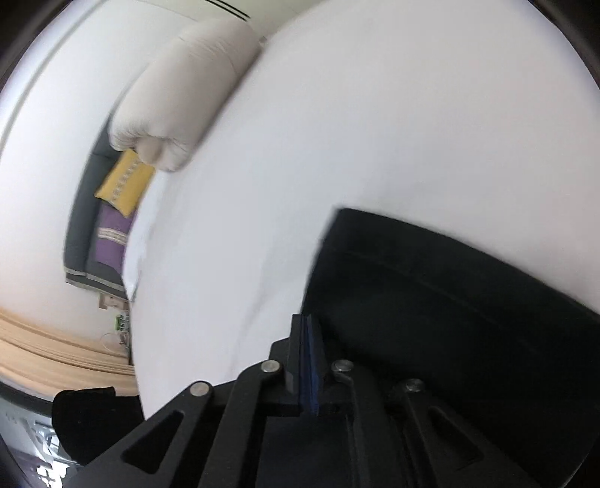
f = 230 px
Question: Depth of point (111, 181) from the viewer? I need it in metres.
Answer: 1.211 metres

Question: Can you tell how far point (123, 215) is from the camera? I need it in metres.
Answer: 1.260 metres

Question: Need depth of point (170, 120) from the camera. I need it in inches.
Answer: 23.6 inches

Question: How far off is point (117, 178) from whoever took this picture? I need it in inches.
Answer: 48.2 inches

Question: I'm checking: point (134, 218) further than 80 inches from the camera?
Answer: no

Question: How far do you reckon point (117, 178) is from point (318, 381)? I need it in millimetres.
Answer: 1874 millimetres

